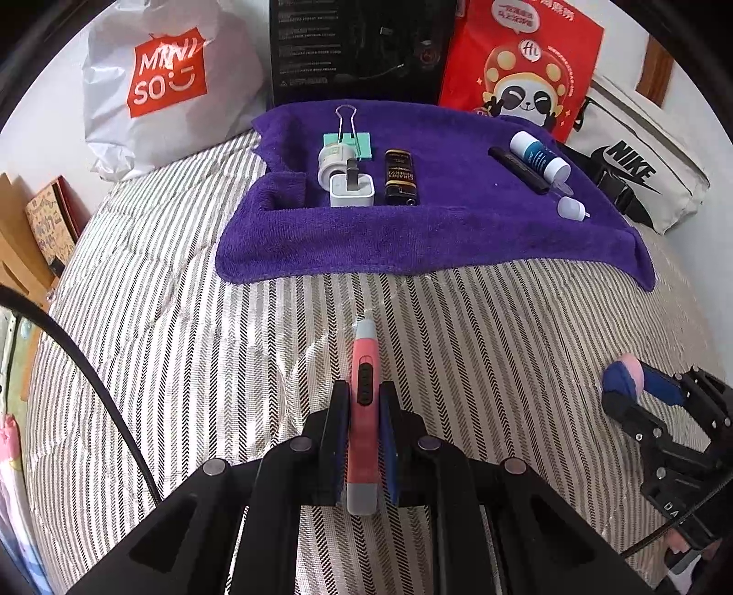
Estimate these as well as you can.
Seen from the camera, the surface at [221, 536] lies at a depth of 4.7cm.
Between the surface at [396, 104] and the surface at [553, 446], the one that comes first in depth is the surface at [553, 446].
Measured from the camera, the surface at [177, 119] is 18.2cm away.
The z-distance from the camera to the surface at [287, 282] is 15.6cm.
The surface at [198, 387] lies at roughly 12.1cm from the camera.
The picture puts the surface at [360, 334] at a depth of 13.3cm.
